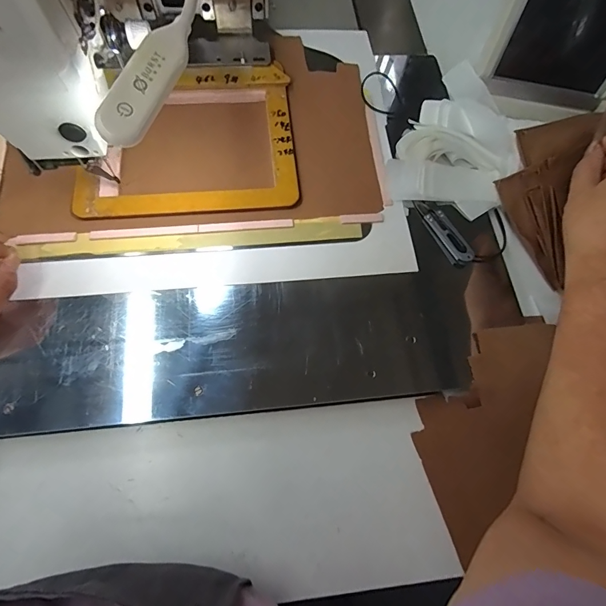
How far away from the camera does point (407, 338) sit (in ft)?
1.171

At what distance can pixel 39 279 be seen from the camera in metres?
0.356

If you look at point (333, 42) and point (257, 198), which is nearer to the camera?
point (257, 198)

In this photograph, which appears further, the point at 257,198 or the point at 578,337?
the point at 257,198

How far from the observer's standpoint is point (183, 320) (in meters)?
0.345

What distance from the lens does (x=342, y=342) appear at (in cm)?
35.2

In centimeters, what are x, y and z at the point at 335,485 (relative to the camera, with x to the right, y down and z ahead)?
(3.0, 16.6, 32.8)

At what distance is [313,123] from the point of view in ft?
1.436

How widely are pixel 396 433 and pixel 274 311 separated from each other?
0.545ft

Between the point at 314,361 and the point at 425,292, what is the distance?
0.448 feet

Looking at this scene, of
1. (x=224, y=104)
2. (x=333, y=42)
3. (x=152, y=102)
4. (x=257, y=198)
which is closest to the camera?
(x=152, y=102)

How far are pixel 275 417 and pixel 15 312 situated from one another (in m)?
0.275

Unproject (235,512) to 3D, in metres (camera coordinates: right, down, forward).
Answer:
(-0.059, 0.183, 0.315)

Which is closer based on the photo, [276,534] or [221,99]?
[276,534]

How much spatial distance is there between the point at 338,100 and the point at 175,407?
15.94 inches

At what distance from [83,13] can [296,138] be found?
0.229 m

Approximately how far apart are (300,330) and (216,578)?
20.3 centimetres

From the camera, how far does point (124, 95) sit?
0.228 m

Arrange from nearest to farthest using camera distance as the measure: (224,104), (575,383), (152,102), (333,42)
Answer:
(152,102), (575,383), (224,104), (333,42)

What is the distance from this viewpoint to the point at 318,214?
39.9 centimetres

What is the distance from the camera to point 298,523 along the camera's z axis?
315 mm

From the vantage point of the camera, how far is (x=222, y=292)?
36.0 cm

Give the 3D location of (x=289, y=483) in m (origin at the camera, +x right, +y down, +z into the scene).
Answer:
(-0.012, 0.164, 0.328)
